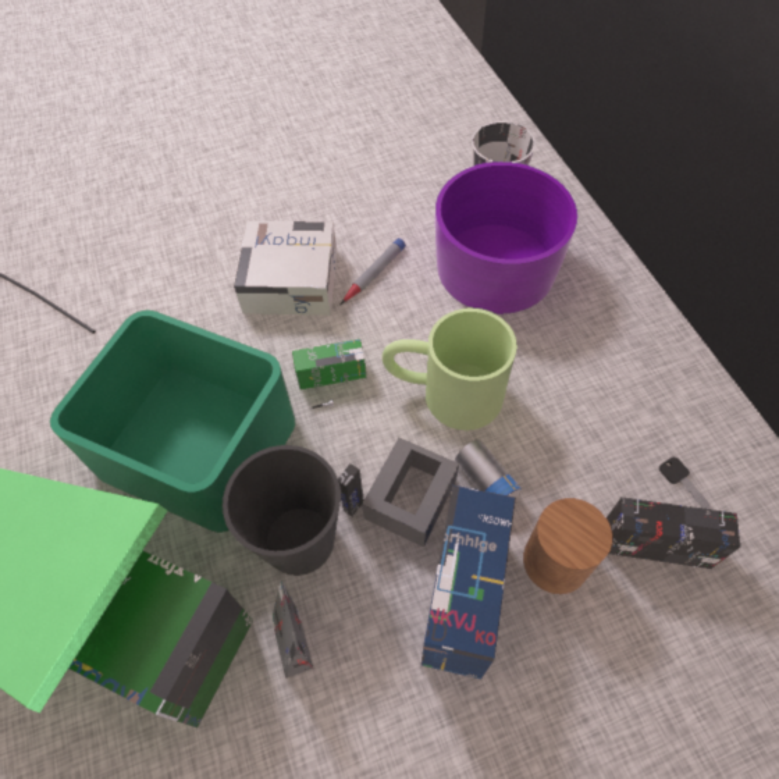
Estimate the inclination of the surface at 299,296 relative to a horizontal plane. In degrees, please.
90 deg.

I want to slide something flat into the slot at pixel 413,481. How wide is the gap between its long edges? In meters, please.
0.025 meters.

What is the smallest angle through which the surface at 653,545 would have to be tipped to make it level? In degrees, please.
90 deg.

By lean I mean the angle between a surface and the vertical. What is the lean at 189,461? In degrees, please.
90 deg.

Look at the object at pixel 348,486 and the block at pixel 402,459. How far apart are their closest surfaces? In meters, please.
0.006 meters.

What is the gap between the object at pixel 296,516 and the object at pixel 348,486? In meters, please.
0.005 meters.

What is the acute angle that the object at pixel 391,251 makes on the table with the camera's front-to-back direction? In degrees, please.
39 deg.

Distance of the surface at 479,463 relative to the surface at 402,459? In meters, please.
0.058 meters.

